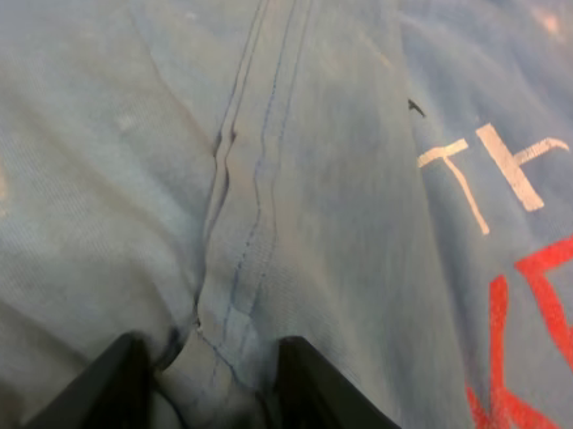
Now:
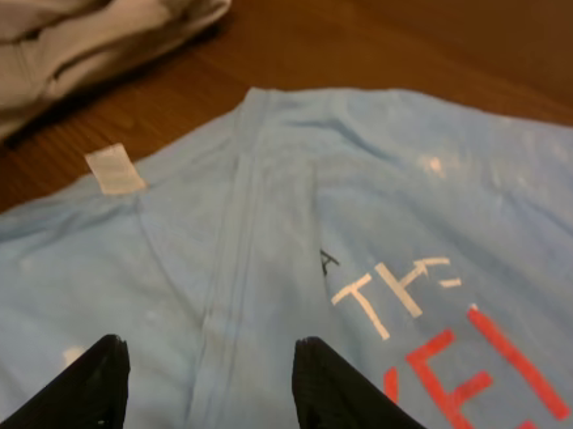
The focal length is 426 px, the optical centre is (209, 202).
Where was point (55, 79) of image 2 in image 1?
out of view
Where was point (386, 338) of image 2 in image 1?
[486, 232]
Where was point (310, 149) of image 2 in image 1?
out of view
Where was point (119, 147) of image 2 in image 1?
out of view
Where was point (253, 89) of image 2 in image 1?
out of view
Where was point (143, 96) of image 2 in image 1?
out of view
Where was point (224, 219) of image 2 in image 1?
[260, 11]
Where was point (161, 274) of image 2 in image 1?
[148, 64]
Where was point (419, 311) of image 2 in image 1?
[538, 203]
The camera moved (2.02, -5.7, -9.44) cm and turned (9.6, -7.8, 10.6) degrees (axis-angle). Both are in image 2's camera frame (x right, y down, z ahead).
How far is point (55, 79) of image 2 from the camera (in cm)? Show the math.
Same point in image 1: out of view, so can't triangulate
Depth by eye ≈ 27.5 cm
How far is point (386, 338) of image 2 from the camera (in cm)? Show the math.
Same point in image 1: (486, 232)
Lens distortion: small
With the camera's turn undone = (486, 232) rotated by (-9.6, 7.8, -10.6) degrees = (591, 248)
Shift in x = 591 - 386 = 205 px
Pixels from centre = 591 - 209 = 382 px
Depth = (focal length * move right - pixels from centre * move ahead) / shift = (426 * 2.02 - 382 * (-9.44)) / 205 = (860.52 - (-3606.08)) / 205 = 4466.6 / 205 = 21.8 cm
